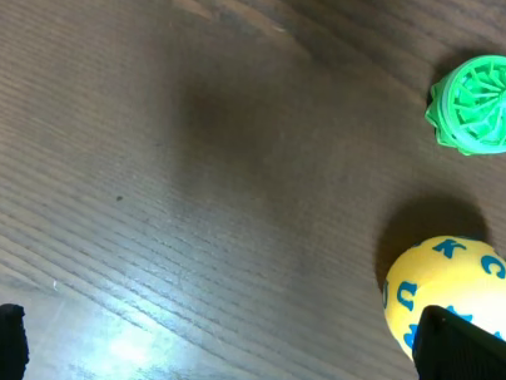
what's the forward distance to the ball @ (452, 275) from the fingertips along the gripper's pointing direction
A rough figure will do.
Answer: Approx. 3 in.
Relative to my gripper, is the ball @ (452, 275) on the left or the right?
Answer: Pretty sure it's right.
